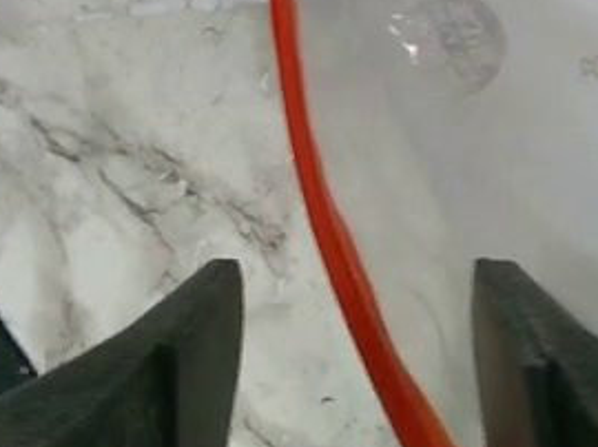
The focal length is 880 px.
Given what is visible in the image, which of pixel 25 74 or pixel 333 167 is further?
pixel 25 74

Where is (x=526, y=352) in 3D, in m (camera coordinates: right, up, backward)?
(0.026, -0.015, -0.098)

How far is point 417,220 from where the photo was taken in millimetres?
288

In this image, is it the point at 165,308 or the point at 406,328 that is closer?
the point at 165,308

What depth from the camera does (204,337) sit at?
0.121 m

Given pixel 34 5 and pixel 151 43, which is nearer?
pixel 151 43

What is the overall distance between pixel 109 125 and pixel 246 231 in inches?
2.92

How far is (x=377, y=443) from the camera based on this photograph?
0.971 feet

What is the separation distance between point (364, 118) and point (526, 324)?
19.6cm

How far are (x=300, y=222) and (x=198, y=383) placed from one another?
19.4 centimetres

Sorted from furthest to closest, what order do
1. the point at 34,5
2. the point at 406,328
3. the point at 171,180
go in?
the point at 34,5, the point at 171,180, the point at 406,328

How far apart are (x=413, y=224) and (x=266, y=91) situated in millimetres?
74

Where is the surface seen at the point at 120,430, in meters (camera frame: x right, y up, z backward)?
(-0.016, -0.019, -0.085)

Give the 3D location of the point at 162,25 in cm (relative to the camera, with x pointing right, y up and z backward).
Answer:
(-5.2, 7.6, -33.7)

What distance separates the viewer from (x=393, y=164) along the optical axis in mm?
292

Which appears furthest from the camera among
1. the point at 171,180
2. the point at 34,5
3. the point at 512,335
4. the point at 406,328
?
the point at 34,5

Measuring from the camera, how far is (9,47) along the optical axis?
37.1 cm

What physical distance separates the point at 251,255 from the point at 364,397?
65 mm

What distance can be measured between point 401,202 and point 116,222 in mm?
118

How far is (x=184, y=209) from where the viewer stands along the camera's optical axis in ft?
1.087

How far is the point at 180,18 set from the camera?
1.093ft

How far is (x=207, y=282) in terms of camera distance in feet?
0.430

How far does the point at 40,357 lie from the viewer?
36.2 cm
